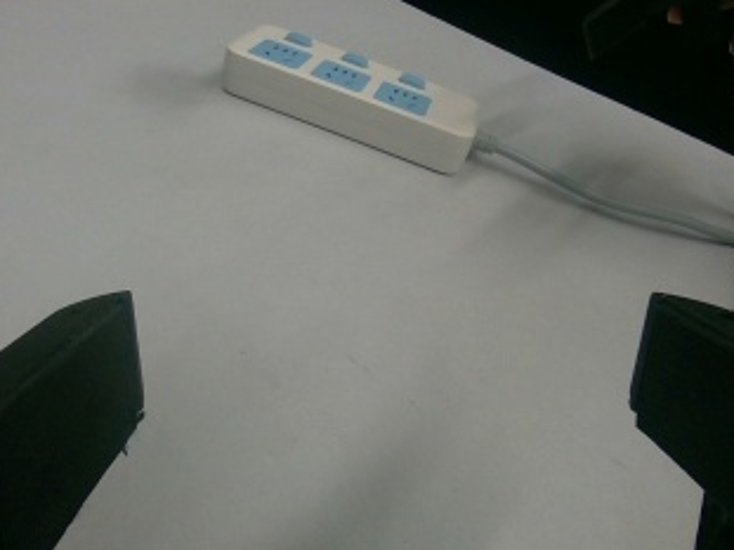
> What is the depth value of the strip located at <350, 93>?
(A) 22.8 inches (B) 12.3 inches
(B)
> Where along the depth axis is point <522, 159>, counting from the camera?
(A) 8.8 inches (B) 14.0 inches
(B)
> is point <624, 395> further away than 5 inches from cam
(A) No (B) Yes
(B)
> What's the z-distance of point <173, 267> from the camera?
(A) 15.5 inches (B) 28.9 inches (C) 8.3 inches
(C)
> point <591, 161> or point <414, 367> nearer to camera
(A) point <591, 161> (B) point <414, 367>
(B)
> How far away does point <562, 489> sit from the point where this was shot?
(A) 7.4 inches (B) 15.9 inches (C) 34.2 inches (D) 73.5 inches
(A)
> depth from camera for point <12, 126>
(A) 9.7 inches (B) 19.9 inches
(A)
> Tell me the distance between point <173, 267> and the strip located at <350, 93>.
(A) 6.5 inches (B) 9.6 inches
(A)
